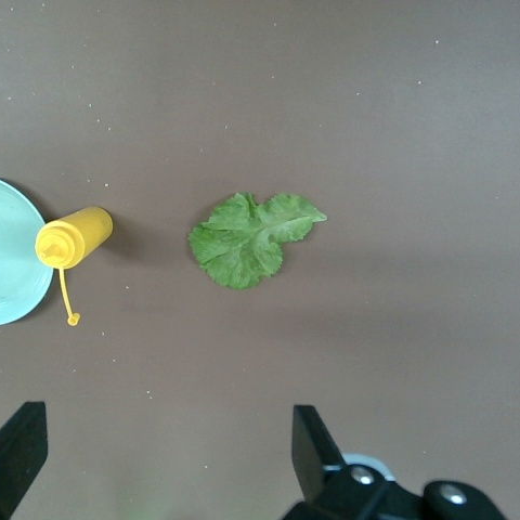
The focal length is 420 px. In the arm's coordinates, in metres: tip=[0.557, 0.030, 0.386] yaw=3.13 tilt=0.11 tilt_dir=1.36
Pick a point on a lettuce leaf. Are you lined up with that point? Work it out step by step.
Lettuce leaf: at (235, 246)
Spot straight below the gripper: (195, 242)
Error right in the image ≈ 0.051 m
Error up in the image ≈ -0.005 m
Image right, in the arm's axes = (cos(yaw), sin(yaw)) = (cos(3.13), sin(3.13)) = (-1.000, 0.012)
Image up, in the arm's axes = (-sin(yaw), cos(yaw)) = (-0.012, -1.000)
Move = error right × image right + error up × image up = 0.051 × (-1.000, 0.012) + (-0.005) × (-0.012, -1.000) = (-0.051, 0.006) m
Target = tip + move = (0.557, 0.030) + (-0.051, 0.006) = (0.506, 0.036) m
Length of the move = √((-0.051)² + 0.006²) = 0.051 m
Lined up (within 0.02 m)? 0.051 ≥ 0.02, so no
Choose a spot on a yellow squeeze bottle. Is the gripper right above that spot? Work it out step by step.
Yellow squeeze bottle: at (72, 237)
Spot straight below the gripper: (195, 242)
Error right in the image ≈ -0.111 m
Error up in the image ≈ 0.032 m
Image right, in the arm's axes = (cos(yaw), sin(yaw)) = (cos(3.13), sin(3.13)) = (-1.000, 0.012)
Image up, in the arm's axes = (-sin(yaw), cos(yaw)) = (-0.012, -1.000)
Move = error right × image right + error up × image up = -0.111 × (-1.000, 0.012) + 0.032 × (-0.012, -1.000) = (0.111, -0.033) m
Target = tip + move = (0.557, 0.030) + (0.111, -0.033) = (0.668, -0.003) m
Length of the move = √(0.111² + (-0.033)²) = 0.116 m
Lined up (within 0.02 m)? 0.116 ≥ 0.02, so no
